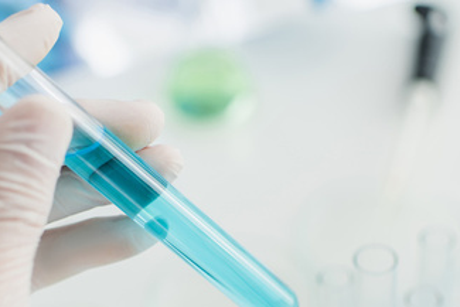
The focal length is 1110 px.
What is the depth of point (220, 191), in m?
0.829
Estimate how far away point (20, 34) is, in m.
0.606
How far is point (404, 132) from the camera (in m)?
0.867
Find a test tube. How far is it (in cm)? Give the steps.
Pixel: (436, 259)
Edge pixels: (436, 227), (439, 294)
Span in pixels = sqrt((439 - 436)**2 + (294 - 227)**2) = 67 px
Physical span ~ 4.2 cm
Depth = focal length * physical span / span in pixels = 1110 * 4.2 / 67 = 69.6 cm
